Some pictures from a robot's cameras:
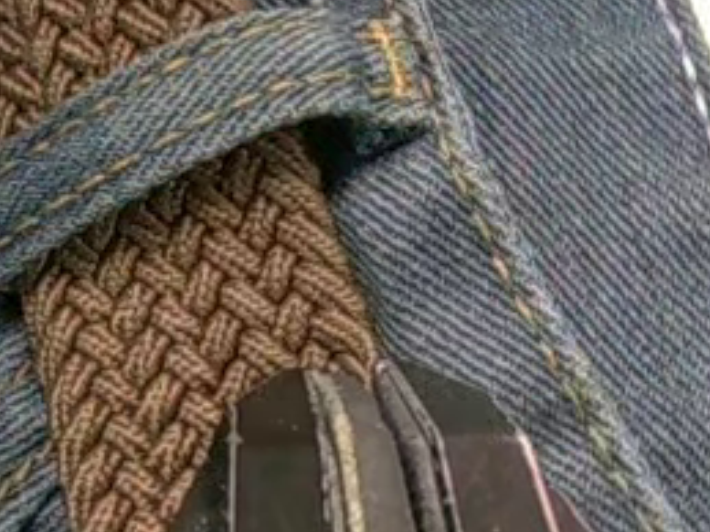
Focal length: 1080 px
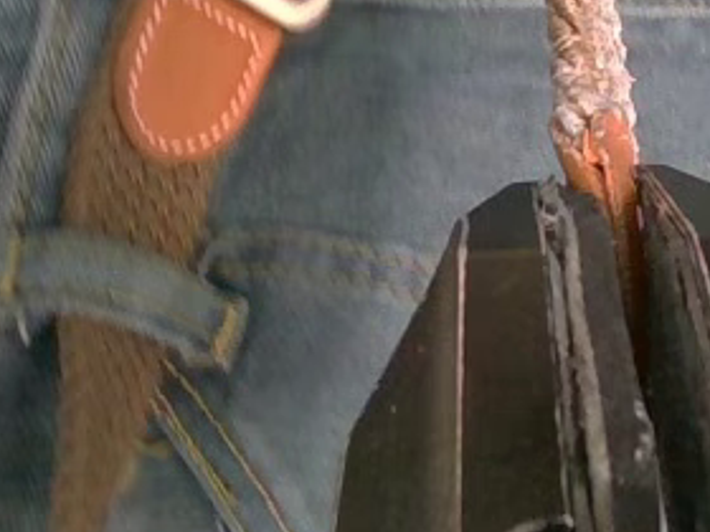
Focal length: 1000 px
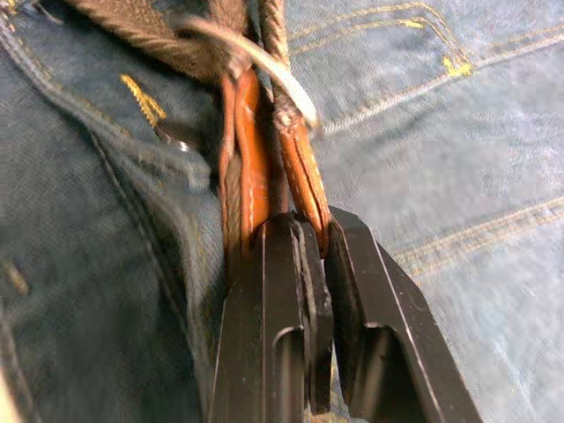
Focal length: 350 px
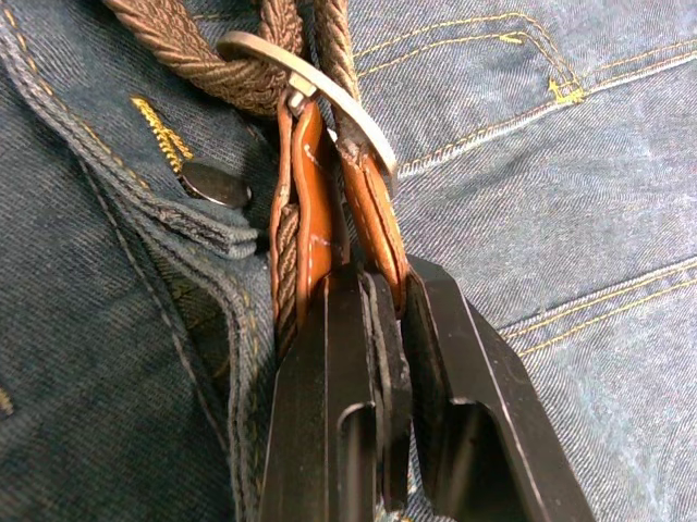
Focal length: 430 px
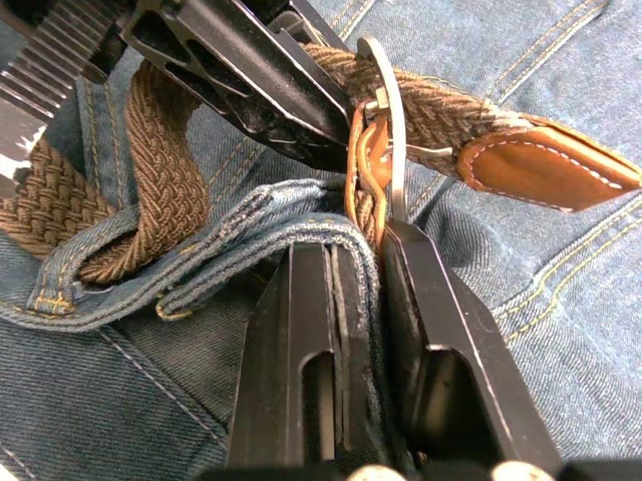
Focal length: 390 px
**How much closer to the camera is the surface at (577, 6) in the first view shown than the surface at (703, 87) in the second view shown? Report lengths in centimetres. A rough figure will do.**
11

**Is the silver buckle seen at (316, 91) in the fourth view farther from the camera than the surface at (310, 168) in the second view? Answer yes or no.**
No

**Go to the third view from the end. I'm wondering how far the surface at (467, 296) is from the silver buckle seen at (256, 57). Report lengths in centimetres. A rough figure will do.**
12

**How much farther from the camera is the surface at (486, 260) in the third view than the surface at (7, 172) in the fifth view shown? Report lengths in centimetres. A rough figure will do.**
7

